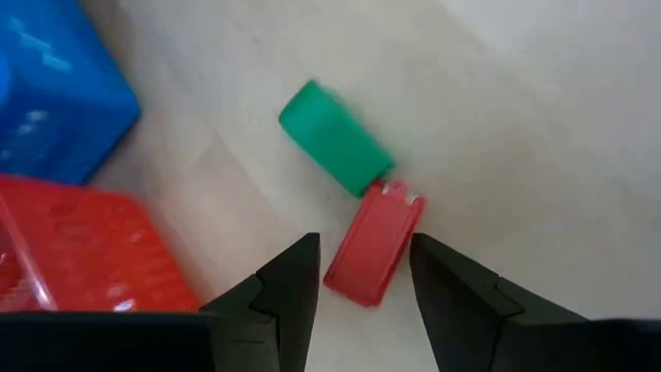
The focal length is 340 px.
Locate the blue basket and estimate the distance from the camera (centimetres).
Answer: column 53, row 93, 11.1 centimeters
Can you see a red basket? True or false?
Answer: true
